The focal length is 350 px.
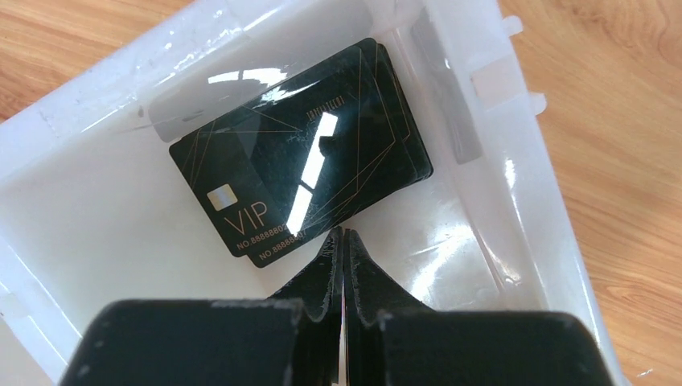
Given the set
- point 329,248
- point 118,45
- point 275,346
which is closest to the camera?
point 275,346

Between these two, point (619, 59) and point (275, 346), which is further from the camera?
point (619, 59)

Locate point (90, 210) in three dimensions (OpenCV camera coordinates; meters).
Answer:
(-0.115, 0.006, 0.153)

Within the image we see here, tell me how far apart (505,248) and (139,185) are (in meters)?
0.16

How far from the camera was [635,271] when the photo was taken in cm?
14.6

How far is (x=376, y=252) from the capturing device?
0.15m

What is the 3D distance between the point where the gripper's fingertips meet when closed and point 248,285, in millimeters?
51

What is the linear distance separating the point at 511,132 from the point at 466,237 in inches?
1.84

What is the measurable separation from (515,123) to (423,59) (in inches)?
1.66

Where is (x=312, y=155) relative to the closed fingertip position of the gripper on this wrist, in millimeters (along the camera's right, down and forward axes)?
(-12, -33, -13)

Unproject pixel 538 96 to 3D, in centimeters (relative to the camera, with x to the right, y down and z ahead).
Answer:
(7.2, -3.8, 13.0)

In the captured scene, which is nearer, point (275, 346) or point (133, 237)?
point (275, 346)

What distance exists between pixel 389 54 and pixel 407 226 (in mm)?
69

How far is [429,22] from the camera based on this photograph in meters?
0.12

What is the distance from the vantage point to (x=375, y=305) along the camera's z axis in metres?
0.07

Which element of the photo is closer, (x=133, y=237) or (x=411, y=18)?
(x=411, y=18)

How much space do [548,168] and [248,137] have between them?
11.7 cm

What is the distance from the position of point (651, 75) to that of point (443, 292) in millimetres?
114

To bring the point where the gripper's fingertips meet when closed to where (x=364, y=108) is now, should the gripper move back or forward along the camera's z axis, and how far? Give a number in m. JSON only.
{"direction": "back", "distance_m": 0.018}

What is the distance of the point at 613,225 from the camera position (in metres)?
0.14

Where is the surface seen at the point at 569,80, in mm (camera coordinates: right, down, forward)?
(82, -43, 127)

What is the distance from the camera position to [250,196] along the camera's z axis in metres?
0.14

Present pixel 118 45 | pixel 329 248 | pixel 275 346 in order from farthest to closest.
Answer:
pixel 118 45, pixel 329 248, pixel 275 346

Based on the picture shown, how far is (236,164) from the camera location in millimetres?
137

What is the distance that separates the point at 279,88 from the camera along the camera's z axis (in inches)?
5.20

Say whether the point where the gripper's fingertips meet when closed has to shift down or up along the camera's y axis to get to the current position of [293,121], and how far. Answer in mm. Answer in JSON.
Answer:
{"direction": "up", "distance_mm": 46}

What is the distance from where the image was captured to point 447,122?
0.443 feet
